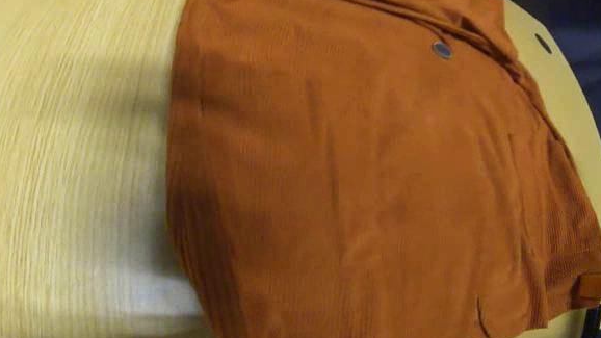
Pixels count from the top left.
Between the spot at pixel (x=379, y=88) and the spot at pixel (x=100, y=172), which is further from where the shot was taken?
The spot at pixel (x=379, y=88) lies farther out.
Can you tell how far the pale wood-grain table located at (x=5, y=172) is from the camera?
The depth is 13.6 cm.
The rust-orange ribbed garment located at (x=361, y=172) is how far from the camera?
The rust-orange ribbed garment located at (x=361, y=172) sits about 20.4 cm away.
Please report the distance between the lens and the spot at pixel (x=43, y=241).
Around 13.4 cm.
